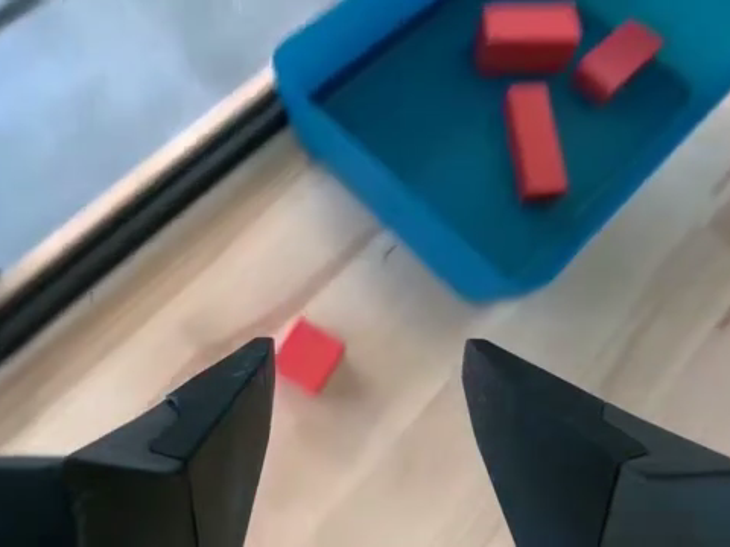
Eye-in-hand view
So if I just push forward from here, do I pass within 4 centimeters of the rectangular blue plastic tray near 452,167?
no
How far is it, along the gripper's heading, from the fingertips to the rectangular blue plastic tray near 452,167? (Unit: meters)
0.222 meters
